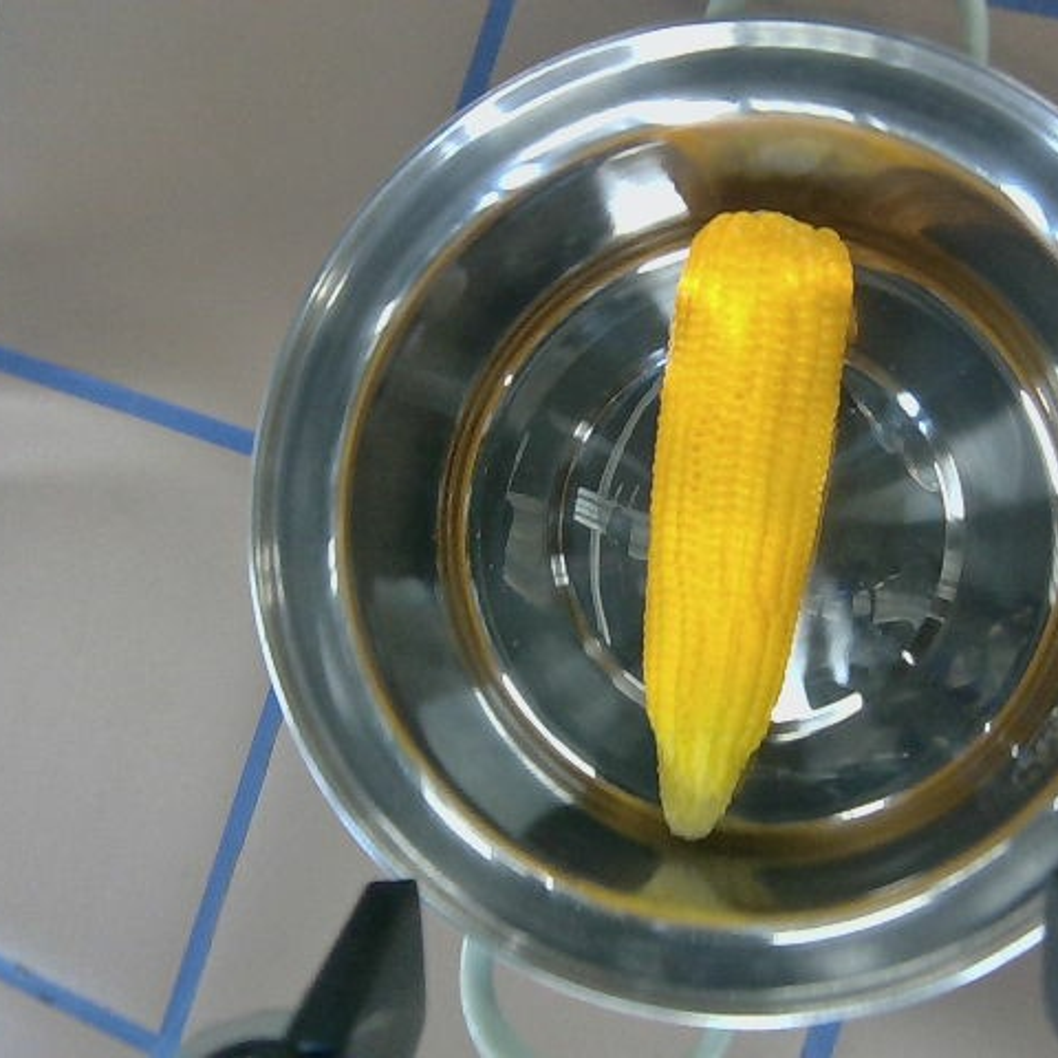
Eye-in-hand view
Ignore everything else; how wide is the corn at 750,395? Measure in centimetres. 4.4 centimetres
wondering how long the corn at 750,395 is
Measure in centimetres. 16.7 centimetres
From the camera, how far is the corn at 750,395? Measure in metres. 0.260 metres
